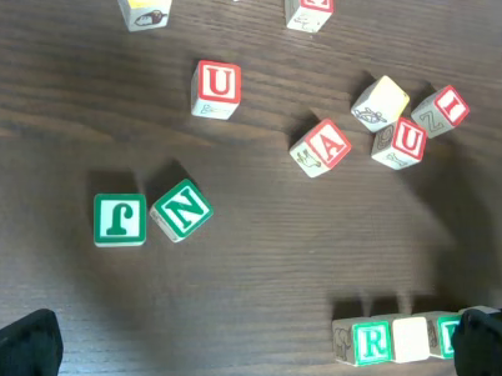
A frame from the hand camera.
- Width of the red-lettered cube at column 216, row 85 please. (Unit: cm) Number only.
= 3
- Width of the numbered cube at column 119, row 216 please. (Unit: cm) Number only.
= 3
- Estimate the real-world distance between the numbered cube at column 119, row 216 and the red-lettered cube at column 216, row 85. (Unit: cm) Number only.
= 11
